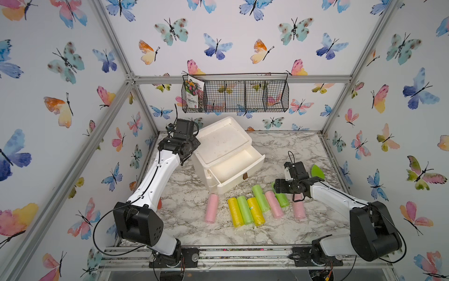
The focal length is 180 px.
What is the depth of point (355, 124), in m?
0.967
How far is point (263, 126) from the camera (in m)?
1.252
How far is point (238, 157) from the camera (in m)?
0.887
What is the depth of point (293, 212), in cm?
87.9
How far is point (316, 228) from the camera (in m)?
0.835
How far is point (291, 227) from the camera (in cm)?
83.7
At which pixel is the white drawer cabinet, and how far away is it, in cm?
(225, 152), 81.2 cm
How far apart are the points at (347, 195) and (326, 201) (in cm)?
6.6
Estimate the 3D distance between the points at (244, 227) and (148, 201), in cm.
54.0
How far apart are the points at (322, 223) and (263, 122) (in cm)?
68.8
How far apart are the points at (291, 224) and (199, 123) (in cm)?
83.3
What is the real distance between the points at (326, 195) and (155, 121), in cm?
108.4
